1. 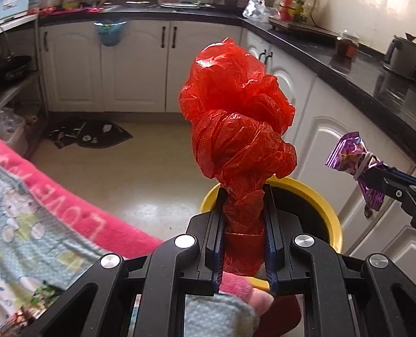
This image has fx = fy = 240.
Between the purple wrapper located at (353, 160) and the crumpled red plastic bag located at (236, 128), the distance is 15 centimeters.
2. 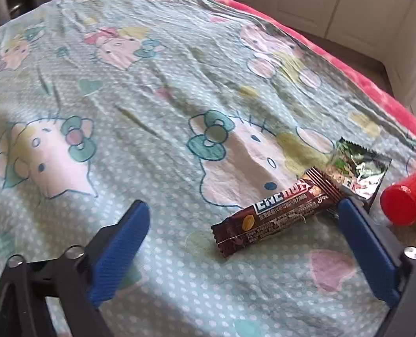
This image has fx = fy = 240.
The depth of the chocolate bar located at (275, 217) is 14 centimeters.
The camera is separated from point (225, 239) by 14 centimeters.
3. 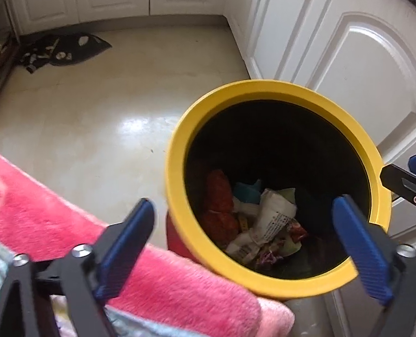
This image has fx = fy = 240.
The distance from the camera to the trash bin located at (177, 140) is 25 centimeters.
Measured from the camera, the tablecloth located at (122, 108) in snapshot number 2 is 19 centimeters away.
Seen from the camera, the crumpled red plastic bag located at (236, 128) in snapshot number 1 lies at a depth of 10 centimeters.
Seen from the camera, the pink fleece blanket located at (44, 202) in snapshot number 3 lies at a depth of 16 centimeters.
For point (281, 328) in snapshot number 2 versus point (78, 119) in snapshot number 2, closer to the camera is point (281, 328) in snapshot number 2.
